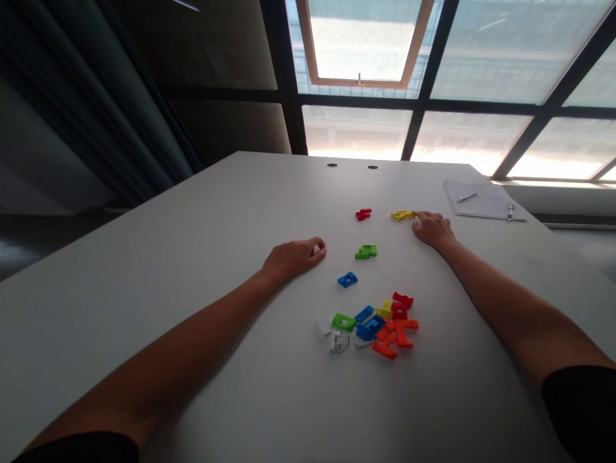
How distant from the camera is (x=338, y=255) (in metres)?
0.472

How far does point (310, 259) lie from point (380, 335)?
0.219m

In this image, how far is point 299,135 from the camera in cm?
146.4

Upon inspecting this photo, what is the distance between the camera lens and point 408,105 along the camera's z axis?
1.137 metres

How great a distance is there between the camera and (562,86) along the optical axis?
899 millimetres

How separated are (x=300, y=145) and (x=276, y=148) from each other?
20.1 cm

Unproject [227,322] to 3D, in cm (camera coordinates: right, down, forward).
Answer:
(-11.7, 18.5, 34.7)

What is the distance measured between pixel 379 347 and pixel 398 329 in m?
0.047

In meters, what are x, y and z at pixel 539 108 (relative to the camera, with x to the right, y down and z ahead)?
(1.495, -1.080, 1.010)

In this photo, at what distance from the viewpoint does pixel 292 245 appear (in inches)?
17.44

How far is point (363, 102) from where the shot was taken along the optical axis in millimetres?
1166

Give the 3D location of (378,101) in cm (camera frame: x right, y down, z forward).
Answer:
(41.8, -104.0, 114.3)

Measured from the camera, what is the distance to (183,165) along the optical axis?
1.718 meters

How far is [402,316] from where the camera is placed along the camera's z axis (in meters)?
0.321

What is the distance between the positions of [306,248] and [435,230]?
311mm

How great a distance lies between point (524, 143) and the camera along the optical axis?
113.3cm

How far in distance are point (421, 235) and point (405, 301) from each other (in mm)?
229
